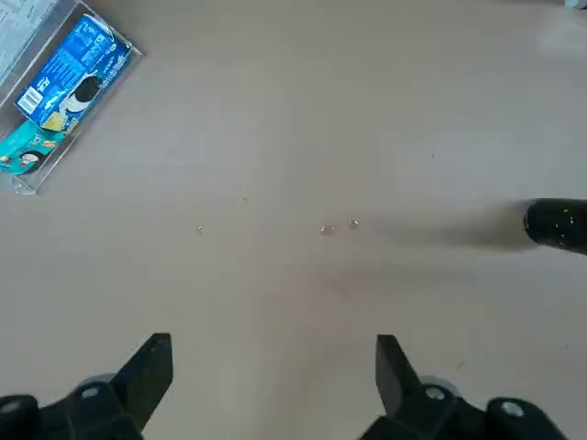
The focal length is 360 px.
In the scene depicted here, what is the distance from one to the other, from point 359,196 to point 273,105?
21.8cm

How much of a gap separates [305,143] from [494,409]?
0.563 metres

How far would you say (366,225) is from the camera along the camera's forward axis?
63.8cm

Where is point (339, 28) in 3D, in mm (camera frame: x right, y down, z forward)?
(76, -333, 599)

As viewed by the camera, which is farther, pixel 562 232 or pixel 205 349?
pixel 205 349

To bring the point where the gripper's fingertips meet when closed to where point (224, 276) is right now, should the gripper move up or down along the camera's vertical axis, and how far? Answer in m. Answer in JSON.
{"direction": "down", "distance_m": 0.042}

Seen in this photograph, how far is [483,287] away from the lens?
0.656m

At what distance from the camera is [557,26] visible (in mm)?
606

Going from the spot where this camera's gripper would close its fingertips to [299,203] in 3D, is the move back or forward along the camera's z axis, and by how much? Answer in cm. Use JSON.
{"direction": "forward", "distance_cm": 47.5}

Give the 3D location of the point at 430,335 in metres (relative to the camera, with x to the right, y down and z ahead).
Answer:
(0.254, 0.206, 0.664)

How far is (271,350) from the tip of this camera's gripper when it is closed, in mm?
538

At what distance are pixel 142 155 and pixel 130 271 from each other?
8.24 inches

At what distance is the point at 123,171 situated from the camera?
24.38 inches

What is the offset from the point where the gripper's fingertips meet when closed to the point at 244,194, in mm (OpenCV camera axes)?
(-81, -104, 472)

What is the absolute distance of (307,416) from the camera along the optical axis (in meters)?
0.677

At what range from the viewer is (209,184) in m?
0.624

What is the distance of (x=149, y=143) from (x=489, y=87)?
0.600 m

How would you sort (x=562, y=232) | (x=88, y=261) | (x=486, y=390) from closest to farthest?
1. (x=562, y=232)
2. (x=88, y=261)
3. (x=486, y=390)

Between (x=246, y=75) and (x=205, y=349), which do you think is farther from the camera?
(x=205, y=349)

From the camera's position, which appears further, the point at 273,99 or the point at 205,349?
the point at 205,349

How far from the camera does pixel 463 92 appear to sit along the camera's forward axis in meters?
0.615

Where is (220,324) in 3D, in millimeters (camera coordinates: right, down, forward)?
(-137, 184, 653)

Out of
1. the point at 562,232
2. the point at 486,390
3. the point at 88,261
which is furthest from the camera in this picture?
the point at 486,390

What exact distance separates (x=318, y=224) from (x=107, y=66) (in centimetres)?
42.9

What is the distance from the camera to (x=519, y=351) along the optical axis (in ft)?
2.204

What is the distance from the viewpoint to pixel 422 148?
624mm

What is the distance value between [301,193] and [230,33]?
296mm
